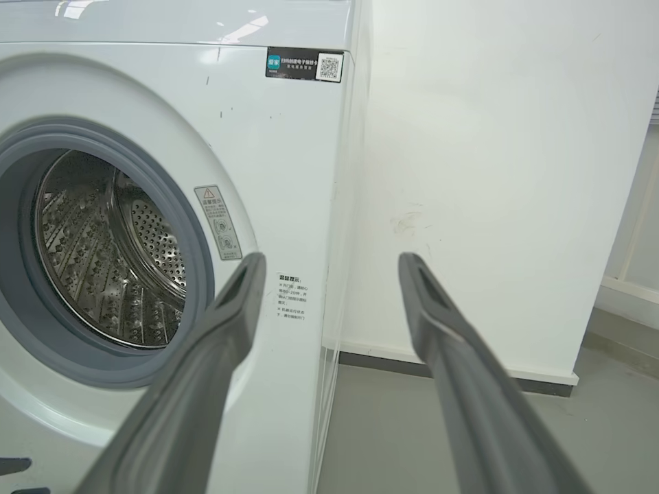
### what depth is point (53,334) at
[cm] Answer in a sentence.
From where the picture was taken, point (53,334) is about 47.5 centimetres away.

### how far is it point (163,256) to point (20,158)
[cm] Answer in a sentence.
The distance separating point (163,256) and point (20,158) is roughly 48.0 centimetres.

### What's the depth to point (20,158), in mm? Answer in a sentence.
Measured from the camera, point (20,158) is 375 millimetres away.

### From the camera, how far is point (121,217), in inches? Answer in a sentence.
The camera is separated from point (121,217) by 32.6 inches.

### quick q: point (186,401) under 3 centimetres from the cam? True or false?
False

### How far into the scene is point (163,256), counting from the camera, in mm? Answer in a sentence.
Point (163,256) has a depth from the camera of 835 millimetres.

